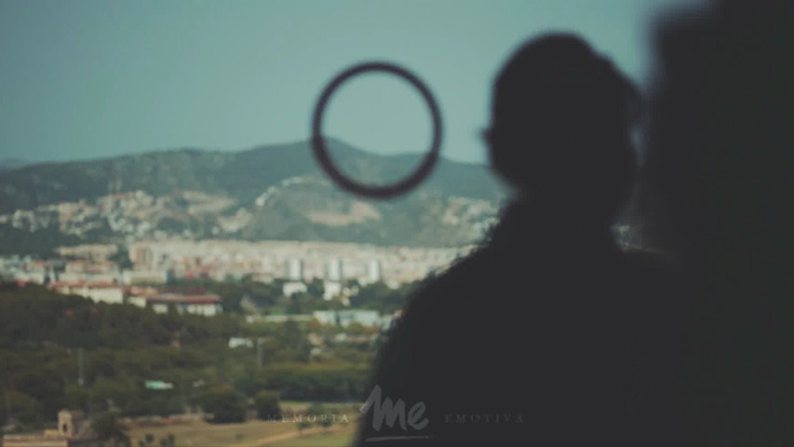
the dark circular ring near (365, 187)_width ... 18.0 centimetres
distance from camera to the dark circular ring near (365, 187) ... 227.3 centimetres
